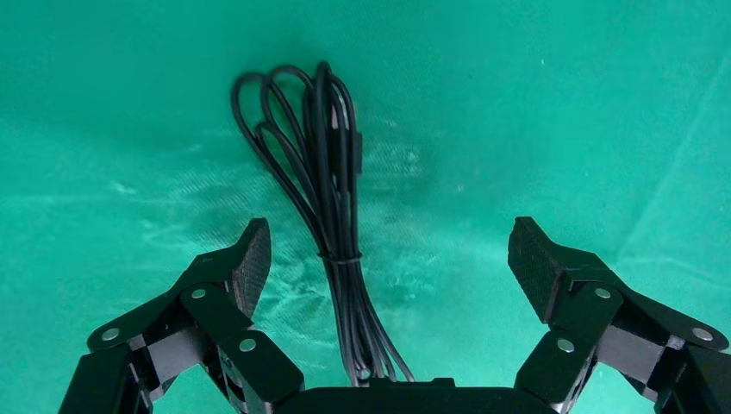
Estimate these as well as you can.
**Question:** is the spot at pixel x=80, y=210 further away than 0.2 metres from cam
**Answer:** No.

